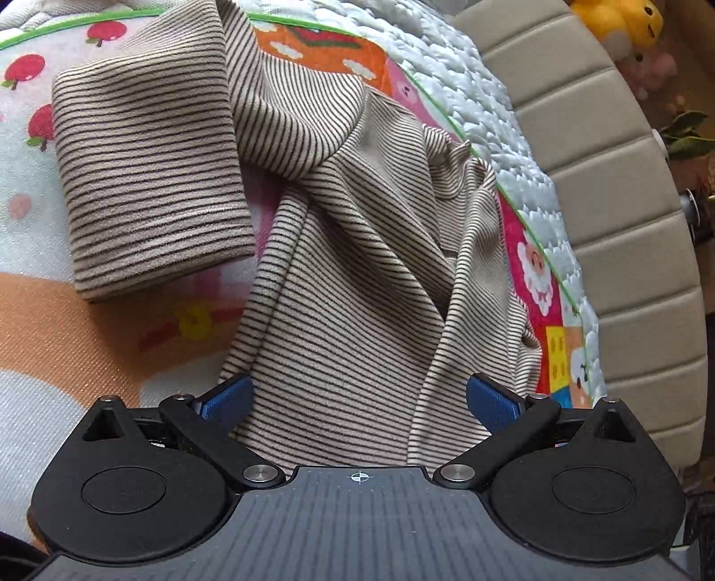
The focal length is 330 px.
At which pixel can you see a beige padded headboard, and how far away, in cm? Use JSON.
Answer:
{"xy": [616, 250], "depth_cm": 61.1}

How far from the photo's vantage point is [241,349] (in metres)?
0.147

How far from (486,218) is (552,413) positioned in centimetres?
23.3

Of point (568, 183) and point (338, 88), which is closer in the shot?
point (338, 88)

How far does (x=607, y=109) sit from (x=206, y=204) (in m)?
0.864

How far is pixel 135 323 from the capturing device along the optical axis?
0.124 m

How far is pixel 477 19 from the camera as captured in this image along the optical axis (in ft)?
2.122

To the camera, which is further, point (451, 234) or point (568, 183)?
point (568, 183)

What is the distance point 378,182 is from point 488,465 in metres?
0.167

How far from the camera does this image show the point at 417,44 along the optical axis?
422 millimetres

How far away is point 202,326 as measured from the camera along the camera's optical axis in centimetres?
14.4

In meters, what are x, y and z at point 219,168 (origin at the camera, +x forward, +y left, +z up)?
(0.118, 0.055, 0.050)

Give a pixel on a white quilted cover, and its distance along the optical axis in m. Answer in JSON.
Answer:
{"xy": [505, 134], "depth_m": 0.552}

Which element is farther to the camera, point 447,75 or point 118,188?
point 447,75

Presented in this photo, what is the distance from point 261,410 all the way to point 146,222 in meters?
0.096

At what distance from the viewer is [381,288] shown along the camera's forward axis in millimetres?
193

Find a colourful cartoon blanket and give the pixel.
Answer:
[54,321]

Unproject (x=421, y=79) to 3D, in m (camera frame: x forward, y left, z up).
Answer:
(0.372, -0.083, 0.286)

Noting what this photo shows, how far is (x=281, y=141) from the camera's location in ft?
0.524

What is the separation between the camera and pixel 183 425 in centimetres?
7.5
